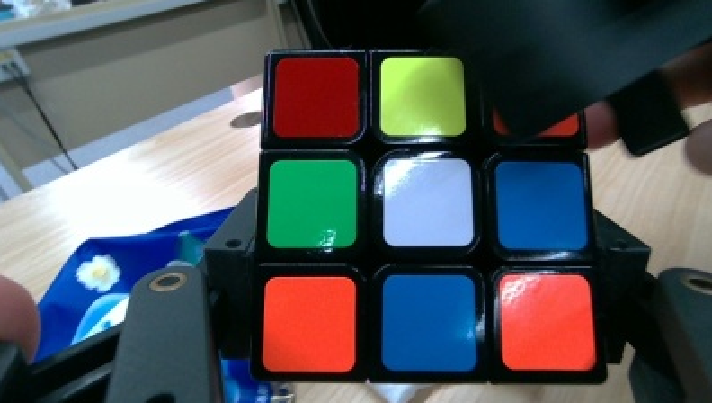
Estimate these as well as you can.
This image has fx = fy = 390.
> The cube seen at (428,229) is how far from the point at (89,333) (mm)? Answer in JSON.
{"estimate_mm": 192}
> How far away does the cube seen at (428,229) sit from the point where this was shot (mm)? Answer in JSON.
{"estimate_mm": 69}
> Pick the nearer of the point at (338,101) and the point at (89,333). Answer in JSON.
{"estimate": "point at (338,101)"}
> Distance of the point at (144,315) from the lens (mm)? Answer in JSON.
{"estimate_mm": 63}
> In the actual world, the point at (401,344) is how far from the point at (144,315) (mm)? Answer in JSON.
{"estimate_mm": 43}
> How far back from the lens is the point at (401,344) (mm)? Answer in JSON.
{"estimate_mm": 68}
